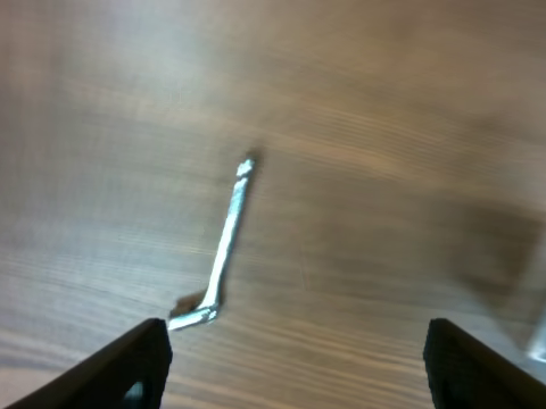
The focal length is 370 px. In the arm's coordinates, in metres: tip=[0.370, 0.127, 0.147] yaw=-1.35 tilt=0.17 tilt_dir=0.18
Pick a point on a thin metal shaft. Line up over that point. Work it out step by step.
Thin metal shaft: at (205, 312)
Where the gripper would land: (298, 187)
Error right in the image ≈ -0.069 m
Error up in the image ≈ -0.097 m
Image right, in the arm's axes = (cos(yaw), sin(yaw)) = (cos(-1.35), sin(-1.35)) = (0.219, -0.976)
Image up, in the arm's axes = (-sin(yaw), cos(yaw)) = (0.976, 0.219)
Move = error right · image right + error up · image up = -0.069 · (0.219, -0.976) + (-0.097) · (0.976, 0.219) = (-0.110, 0.046) m
Goal = tip + move = (0.370, 0.127) + (-0.110, 0.046) = (0.260, 0.173) m
Length of the move = √((-0.110)² + 0.046²) = 0.119 m
Lined up already (within 0.02 m)? 0.119 ≥ 0.02, so no
